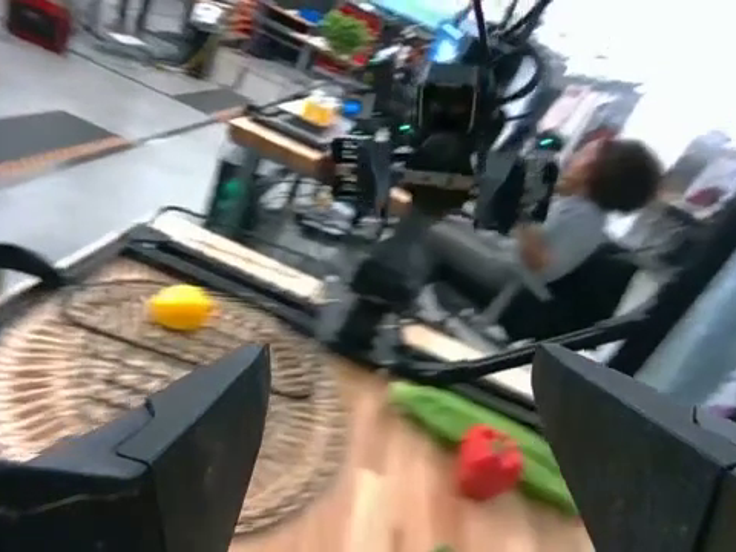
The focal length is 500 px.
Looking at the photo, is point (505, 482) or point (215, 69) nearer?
point (505, 482)

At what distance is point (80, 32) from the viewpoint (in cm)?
467.2

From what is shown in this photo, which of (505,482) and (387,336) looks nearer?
(505,482)

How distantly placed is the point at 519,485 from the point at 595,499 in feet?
1.996

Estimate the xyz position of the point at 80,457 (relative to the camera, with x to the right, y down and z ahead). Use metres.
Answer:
(-0.034, 0.022, 0.059)

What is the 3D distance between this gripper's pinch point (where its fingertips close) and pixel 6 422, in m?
0.460

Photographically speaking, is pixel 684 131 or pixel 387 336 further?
pixel 684 131

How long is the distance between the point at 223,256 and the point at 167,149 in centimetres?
291.4

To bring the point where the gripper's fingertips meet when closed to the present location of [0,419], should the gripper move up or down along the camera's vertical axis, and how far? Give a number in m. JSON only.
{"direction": "down", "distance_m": 0.103}

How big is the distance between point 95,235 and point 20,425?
200.0 cm

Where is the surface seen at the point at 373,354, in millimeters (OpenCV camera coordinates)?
(8, 114, 716)

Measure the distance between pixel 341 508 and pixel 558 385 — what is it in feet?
1.500

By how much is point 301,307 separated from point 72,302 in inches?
12.06

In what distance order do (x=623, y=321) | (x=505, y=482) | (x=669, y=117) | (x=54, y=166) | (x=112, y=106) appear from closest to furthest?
(x=505, y=482) → (x=623, y=321) → (x=54, y=166) → (x=112, y=106) → (x=669, y=117)

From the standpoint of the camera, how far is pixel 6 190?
219.2 cm

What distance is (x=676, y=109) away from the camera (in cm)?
435.6

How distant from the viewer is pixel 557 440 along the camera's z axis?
95mm

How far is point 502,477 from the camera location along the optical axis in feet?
1.800

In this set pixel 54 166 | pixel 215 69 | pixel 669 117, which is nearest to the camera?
pixel 54 166

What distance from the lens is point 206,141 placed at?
3749mm

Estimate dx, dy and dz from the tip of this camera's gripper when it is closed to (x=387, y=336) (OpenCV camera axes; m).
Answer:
(0.019, 0.072, 0.643)

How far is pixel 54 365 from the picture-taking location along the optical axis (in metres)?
0.491

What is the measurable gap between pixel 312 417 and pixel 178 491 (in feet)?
1.760

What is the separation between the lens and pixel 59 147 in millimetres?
2723

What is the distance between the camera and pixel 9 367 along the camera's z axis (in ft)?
1.532

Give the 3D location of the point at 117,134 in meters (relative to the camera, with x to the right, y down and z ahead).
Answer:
(-1.637, -0.927, 3.225)

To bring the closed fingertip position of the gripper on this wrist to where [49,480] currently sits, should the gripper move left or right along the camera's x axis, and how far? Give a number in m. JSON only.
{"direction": "left", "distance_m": 0.037}
